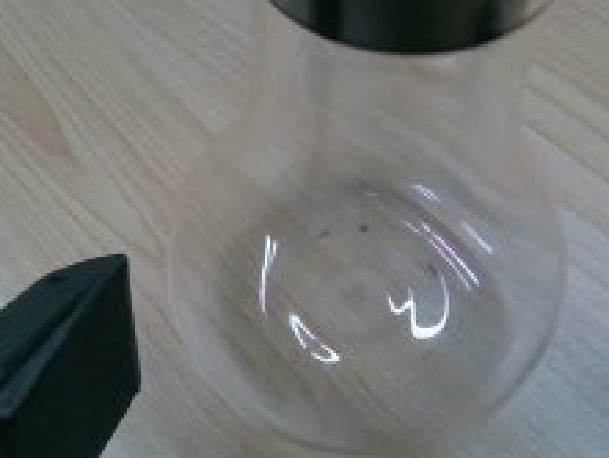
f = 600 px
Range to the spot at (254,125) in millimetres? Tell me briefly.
About 193 millimetres.
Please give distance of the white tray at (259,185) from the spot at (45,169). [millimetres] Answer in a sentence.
I can't answer that: there isn't a white tray in the photo.
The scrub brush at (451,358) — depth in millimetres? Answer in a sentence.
No scrub brush in view, so I can't say.
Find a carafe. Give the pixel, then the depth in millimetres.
(367,277), 167 millimetres
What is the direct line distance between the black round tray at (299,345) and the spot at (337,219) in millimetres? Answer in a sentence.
I don't see any black round tray in this image.
